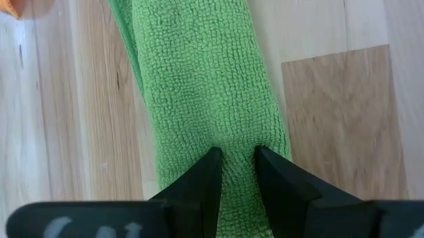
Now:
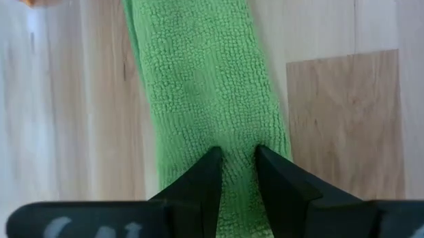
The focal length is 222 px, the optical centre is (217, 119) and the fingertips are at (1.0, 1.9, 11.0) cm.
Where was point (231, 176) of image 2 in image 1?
[231, 178]
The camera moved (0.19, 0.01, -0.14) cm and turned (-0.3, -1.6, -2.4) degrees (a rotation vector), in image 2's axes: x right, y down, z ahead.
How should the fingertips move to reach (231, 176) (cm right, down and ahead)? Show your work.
In image 1: (231, 178)
Lens distortion: small
Without the rotation = (231, 178) rotated by (0.3, 1.6, 2.4) degrees = (235, 178)
Parallax in x = 235 - 231 = 4 px, too small to triangulate
Depth by eye ≈ 10.6 cm
Right of the camera = (x - centre x) × depth / focal length = (231 - 217) × 10.6 / 222 = 0.7 cm
Down from the camera = (y - centre y) × depth / focal length = (176 - 119) × 10.6 / 222 = 2.7 cm
Offset = (right, down, depth) - fingertips = (0.7, 2.7, 10.6) - (1.0, 1.9, 11.0) = (-0.3, 0.8, -0.4) cm
Between the fingers? yes
